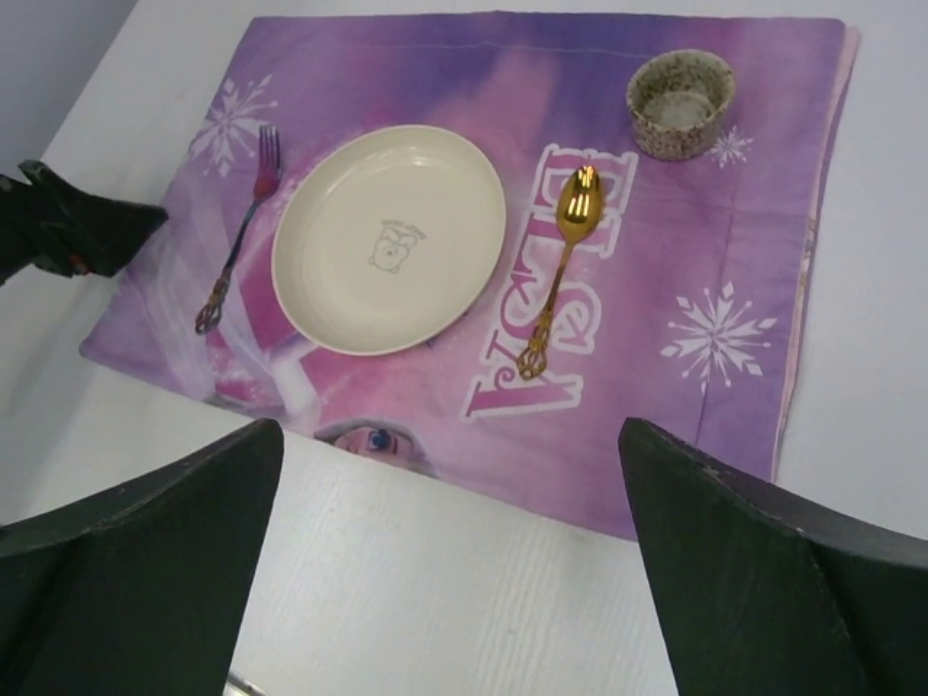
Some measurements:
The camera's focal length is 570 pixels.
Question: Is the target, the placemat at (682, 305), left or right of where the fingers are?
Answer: Right, as far as I can tell.

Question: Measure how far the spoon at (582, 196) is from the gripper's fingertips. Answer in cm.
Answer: I'd put it at 30.4 cm.

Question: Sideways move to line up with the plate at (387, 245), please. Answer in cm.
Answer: Something like 5.7 cm left.

